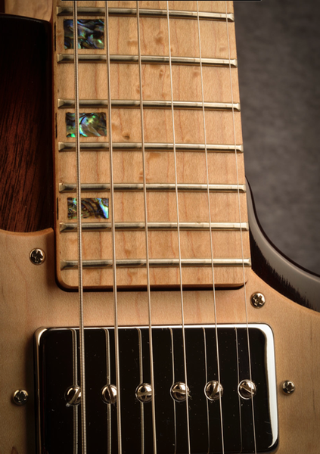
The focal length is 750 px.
I want to know how far the fret wire at [146, 60] is from the chrome pickup cover at [165, 377].
1. 0.098 m 2. 0.178 m
1. 0.098 m
Longest visible extent of the fret wire at [146, 60]?
1. 0.118 m 2. 0.057 m 3. 0.013 m 4. 0.027 m
2. 0.057 m
Not the length, the width: how wide is the abalone inlay at [85, 34] (m)?
0.012 m
Give me the longest visible dimension of the chrome pickup cover.
1. 0.032 m 2. 0.015 m 3. 0.147 m 4. 0.068 m
4. 0.068 m
what depth is the fret marker inlay at [87, 124] at
1. 0.230 m 2. 0.498 m
1. 0.230 m
